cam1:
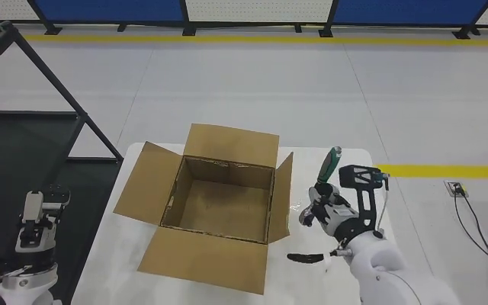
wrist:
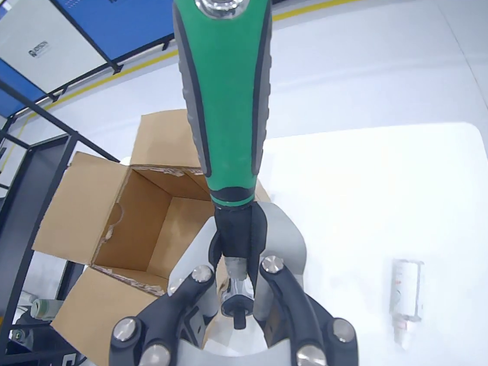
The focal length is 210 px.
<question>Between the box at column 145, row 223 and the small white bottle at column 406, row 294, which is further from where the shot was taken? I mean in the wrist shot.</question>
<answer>the box</answer>
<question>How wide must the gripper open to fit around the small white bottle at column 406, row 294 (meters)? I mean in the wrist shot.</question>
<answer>It measures about 0.049 m.</answer>
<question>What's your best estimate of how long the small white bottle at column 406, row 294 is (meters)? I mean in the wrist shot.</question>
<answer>Around 0.140 m long.</answer>
